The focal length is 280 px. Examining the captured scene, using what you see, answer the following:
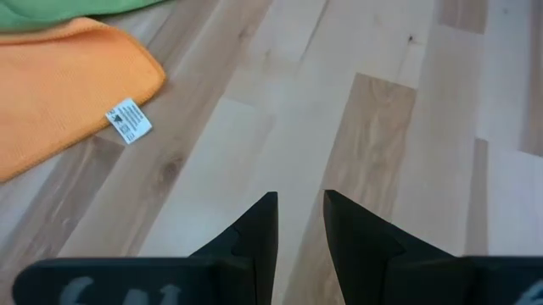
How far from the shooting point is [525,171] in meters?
0.178

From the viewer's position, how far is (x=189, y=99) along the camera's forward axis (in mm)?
200

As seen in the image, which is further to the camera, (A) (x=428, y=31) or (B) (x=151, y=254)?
(A) (x=428, y=31)

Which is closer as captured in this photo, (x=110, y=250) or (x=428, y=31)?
(x=110, y=250)

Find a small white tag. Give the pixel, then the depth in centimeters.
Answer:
(128, 120), 18.9 centimeters

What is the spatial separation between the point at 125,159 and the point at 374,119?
17.2 cm

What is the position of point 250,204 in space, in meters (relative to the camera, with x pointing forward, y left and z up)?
(0.169, 0.014, -0.030)

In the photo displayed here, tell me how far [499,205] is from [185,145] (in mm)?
204

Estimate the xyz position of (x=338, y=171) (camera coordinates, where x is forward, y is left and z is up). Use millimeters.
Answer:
(178, -41, -11)

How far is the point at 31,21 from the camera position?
210mm

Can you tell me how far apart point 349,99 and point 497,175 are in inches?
4.23

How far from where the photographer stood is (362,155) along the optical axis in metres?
0.182

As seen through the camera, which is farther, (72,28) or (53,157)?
(72,28)

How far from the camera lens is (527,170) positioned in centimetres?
17.8

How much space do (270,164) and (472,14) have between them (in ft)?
0.724

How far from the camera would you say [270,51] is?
0.217 m

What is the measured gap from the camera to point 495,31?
225 millimetres

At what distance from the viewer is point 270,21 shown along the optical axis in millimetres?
230
